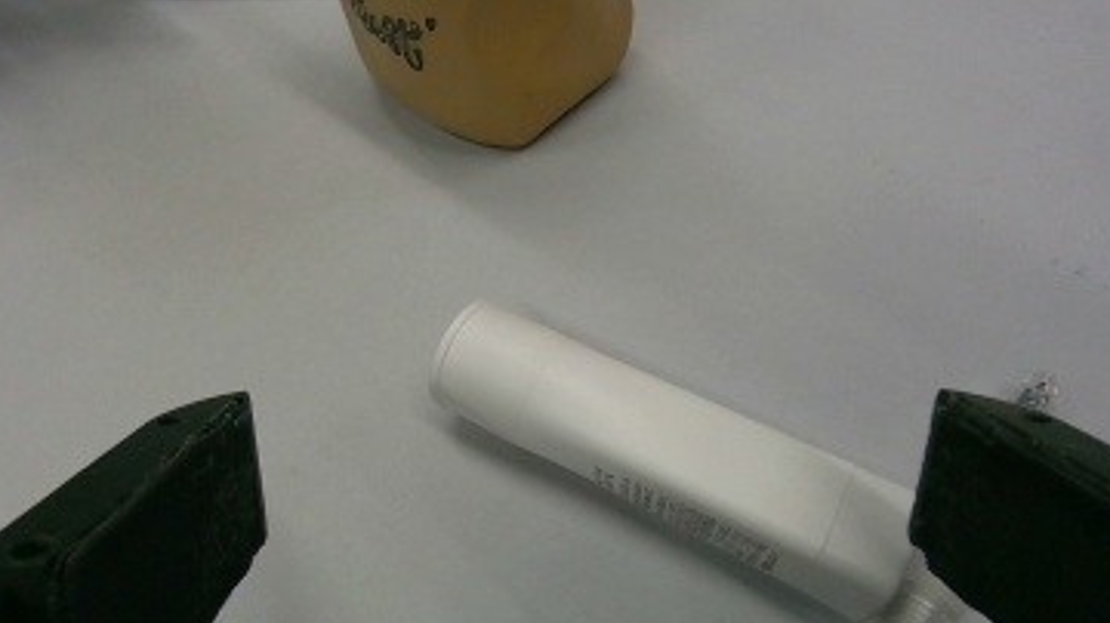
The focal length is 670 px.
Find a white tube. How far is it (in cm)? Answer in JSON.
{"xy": [756, 495], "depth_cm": 10.9}
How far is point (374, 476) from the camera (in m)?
0.142
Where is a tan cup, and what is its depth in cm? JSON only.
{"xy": [488, 63], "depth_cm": 16.3}
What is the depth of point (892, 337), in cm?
14.3
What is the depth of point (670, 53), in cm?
20.3
